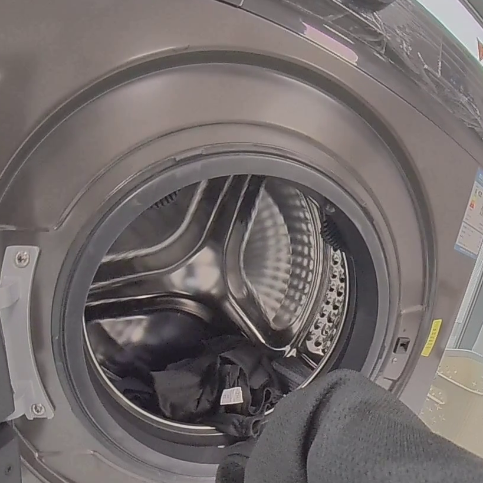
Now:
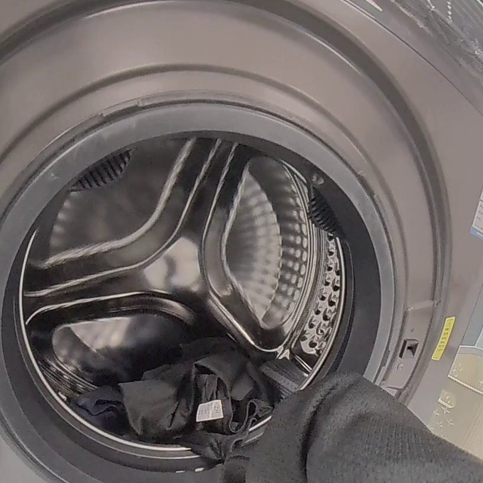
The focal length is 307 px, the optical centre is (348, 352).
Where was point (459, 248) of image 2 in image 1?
[445, 262]
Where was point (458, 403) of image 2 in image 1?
[448, 399]
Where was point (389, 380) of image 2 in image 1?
[384, 372]
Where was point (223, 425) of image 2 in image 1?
[243, 408]
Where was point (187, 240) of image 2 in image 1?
[209, 249]
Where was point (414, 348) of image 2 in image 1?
[406, 345]
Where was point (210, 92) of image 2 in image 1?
[253, 143]
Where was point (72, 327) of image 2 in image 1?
[102, 323]
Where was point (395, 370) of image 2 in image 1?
[389, 364]
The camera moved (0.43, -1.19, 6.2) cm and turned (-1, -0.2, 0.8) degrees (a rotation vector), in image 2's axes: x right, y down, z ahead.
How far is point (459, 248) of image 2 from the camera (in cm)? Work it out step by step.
Match in image 1: (445, 262)
Lens distortion: too large to triangulate
Depth by eye ≈ 29.7 cm
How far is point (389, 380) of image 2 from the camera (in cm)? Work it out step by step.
Match in image 1: (384, 372)
Lens distortion: small
Corrected for the turn = (384, 372) rotated by (1, 0.2, -0.8) degrees = (385, 366)
Parallax in y = 366 - 380 = -14 px
Pixels from centre = 366 - 352 = 14 px
Depth = (focal length * move down - pixels from centre * move ahead) / parallax = (307 * (-1.19) - 14 * 6.2) / (-14) = (-365.33 - 86.8) / (-14) = -452.13 / (-14) = 32.3 cm
